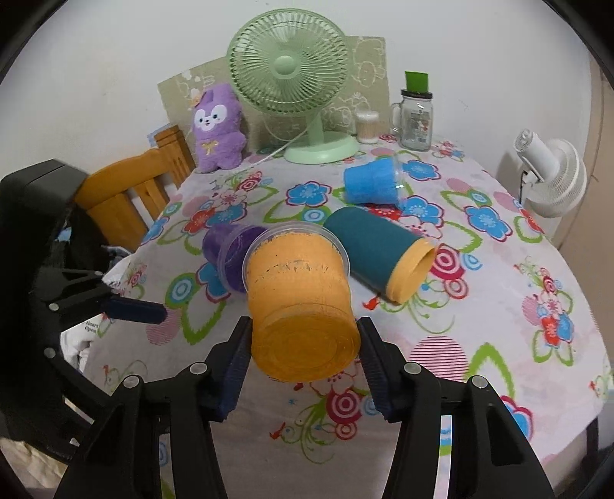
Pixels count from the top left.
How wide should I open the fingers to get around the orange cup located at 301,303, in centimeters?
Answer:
5.5 cm
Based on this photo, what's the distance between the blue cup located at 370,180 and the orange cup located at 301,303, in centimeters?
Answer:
23.7 cm
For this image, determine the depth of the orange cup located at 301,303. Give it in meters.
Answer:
0.105 m
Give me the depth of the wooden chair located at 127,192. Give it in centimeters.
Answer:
63.1 cm
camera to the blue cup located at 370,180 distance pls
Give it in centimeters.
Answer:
28.7 cm
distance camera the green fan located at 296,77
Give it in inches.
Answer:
11.7 in
